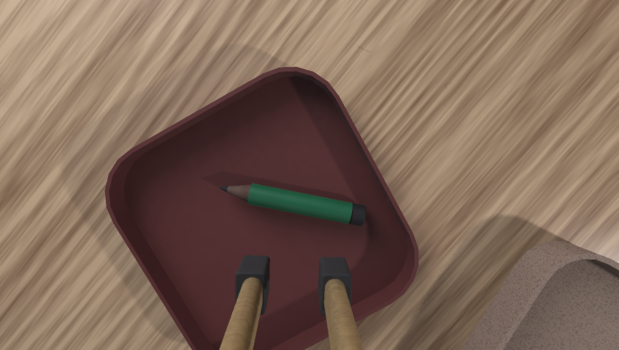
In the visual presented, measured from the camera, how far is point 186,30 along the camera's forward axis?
21.4cm

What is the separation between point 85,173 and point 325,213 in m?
0.16

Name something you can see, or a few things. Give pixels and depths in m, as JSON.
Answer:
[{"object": "tray", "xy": [220, 227], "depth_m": 0.222}, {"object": "marker", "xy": [299, 203], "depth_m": 0.207}]

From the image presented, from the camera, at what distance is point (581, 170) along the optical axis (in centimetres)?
22.3

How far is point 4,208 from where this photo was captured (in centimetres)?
22.3

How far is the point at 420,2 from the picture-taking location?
0.21 meters

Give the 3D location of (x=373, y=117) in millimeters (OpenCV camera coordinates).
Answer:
(41, -37, 219)

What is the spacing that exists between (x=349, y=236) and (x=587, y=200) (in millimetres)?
158

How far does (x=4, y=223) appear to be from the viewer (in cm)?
22.4

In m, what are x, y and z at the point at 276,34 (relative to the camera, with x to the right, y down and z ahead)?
(-0.021, -0.088, 0.214)

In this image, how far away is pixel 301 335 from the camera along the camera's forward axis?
22.6 centimetres

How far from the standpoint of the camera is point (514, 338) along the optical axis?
0.23 m

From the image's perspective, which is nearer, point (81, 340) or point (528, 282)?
point (528, 282)

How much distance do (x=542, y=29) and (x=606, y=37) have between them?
4.1 centimetres

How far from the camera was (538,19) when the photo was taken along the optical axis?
214 millimetres

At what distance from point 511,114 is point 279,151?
0.15 meters
